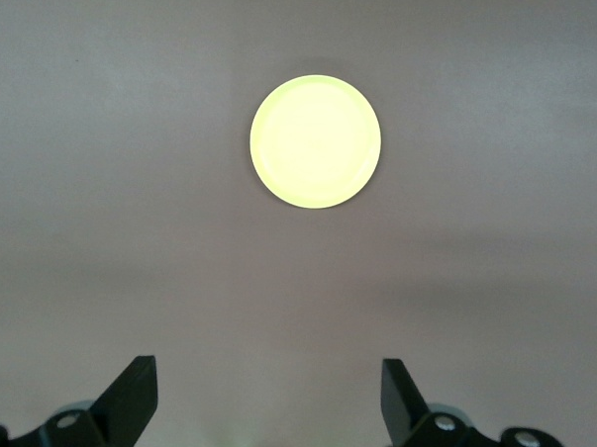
What is the distance between the camera and the spot at 354,252? I need it in mm. Digits only.
Answer:
589
Give the depth of the spot at 428,310 relative to the camera. I need it in mm. Digits only.
Answer:
605
How far back from the lens is the spot at 47,385? I need it in mm. Digits only.
Answer:
648
how far is the spot at 354,252 from the spot at 47,385 in real life
I need it in mm. Digits only.
Answer:
572
What's the camera depth reading for the spot at 429,313? I need it in mm. Digits only.
Answer:
607
Any idea how far the spot at 438,234 is from the spot at 361,437? I need it in mm. Digits only.
Answer:
377
Report the depth value at the spot at 361,437. I need it in mm. Digits only.
Answer:
656
Estimate the distance that separates the spot at 429,313 and the spot at 428,310. I need it in mm. Digits only.
Answer:
7
